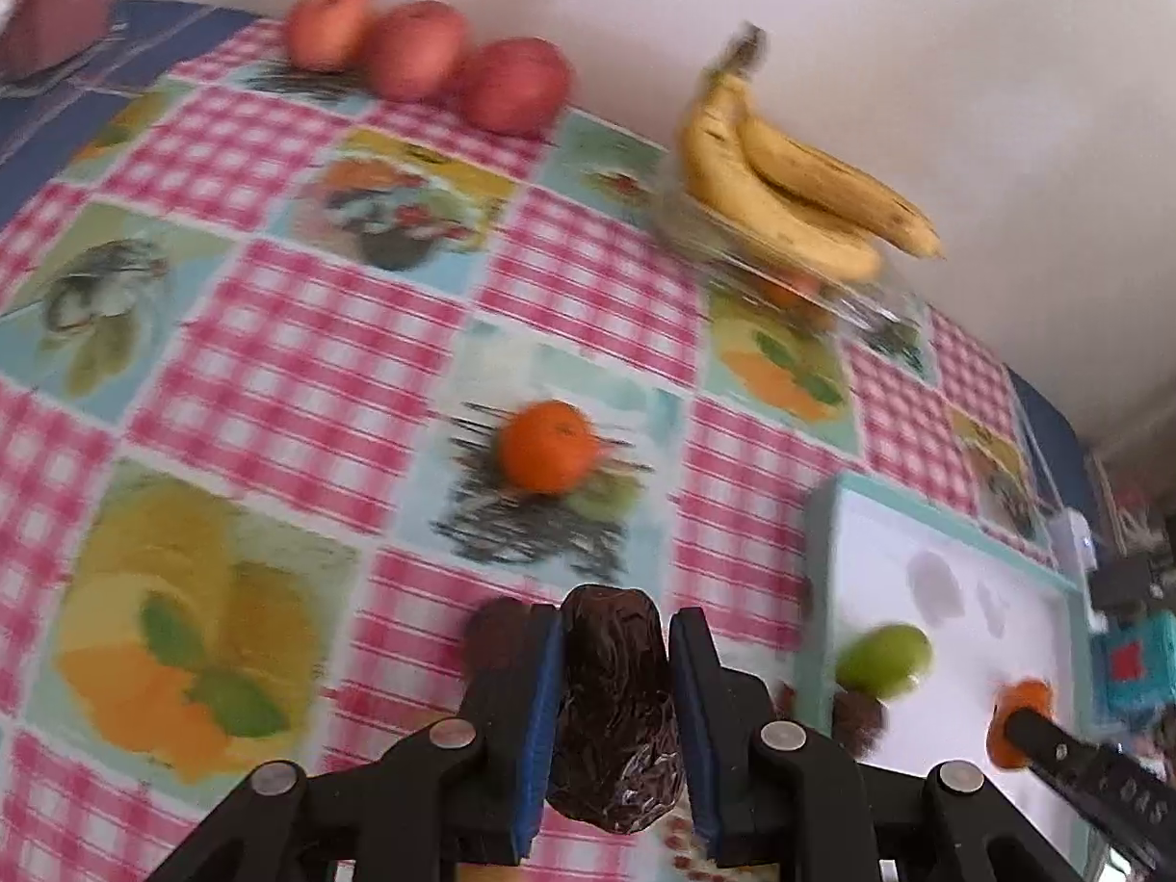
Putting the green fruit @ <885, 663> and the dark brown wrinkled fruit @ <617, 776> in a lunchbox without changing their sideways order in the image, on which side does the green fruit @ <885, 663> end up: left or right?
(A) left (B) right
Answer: (B) right
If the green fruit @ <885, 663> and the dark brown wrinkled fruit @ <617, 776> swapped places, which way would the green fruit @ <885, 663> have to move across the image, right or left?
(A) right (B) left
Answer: (B) left
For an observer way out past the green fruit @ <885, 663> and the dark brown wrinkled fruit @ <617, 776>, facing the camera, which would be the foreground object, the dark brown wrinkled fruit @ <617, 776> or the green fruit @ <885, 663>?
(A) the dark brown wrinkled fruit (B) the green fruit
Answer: (B) the green fruit
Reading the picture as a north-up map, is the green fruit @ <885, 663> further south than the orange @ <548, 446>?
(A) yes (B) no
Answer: (A) yes
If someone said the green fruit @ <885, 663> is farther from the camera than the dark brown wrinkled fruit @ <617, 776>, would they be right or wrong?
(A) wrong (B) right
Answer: (B) right
